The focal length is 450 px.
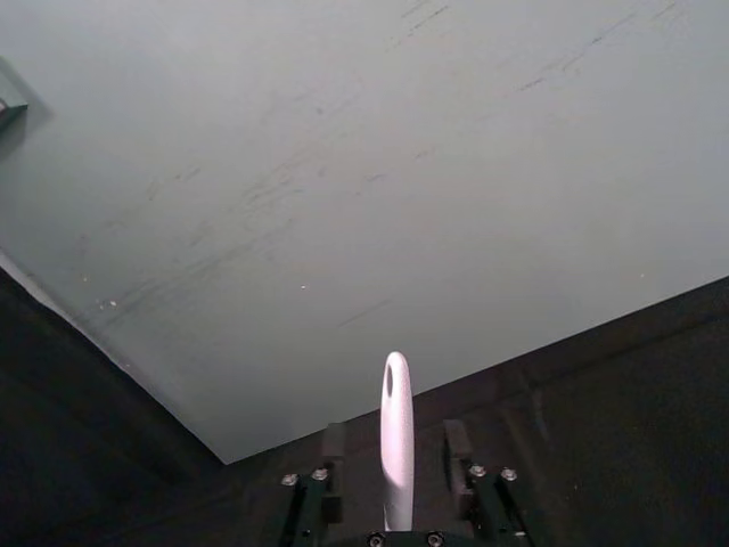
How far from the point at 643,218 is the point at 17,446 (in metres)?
1.022

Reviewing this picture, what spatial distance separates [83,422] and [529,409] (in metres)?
0.792

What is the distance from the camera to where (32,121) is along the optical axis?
2.068 ft

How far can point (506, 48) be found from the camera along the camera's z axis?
53.0cm

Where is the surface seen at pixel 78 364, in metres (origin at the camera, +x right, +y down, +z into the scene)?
(-0.498, 0.156, 0.775)

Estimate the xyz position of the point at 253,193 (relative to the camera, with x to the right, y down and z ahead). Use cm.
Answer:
(-16.0, -11.8, 65.1)

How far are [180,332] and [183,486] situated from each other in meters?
0.337

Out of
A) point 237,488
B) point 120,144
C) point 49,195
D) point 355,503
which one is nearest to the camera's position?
point 355,503

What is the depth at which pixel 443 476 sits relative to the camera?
0.328 metres

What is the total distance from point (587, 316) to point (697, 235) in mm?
184

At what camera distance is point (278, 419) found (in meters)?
0.869

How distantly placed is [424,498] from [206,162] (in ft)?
1.713

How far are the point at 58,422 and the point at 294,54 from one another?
2.370ft

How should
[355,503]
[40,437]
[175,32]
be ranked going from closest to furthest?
[355,503]
[175,32]
[40,437]

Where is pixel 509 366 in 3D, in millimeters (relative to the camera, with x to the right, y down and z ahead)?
(123, 78, 378)

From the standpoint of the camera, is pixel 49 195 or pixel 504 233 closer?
pixel 504 233

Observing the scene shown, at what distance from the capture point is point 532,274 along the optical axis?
66.8 centimetres

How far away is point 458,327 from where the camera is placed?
28.65 inches

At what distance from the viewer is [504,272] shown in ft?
2.204

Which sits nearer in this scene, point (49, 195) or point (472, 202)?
point (472, 202)

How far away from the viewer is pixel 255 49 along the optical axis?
558mm

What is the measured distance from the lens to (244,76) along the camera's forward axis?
1.888 ft

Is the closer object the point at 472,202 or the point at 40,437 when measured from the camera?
the point at 472,202
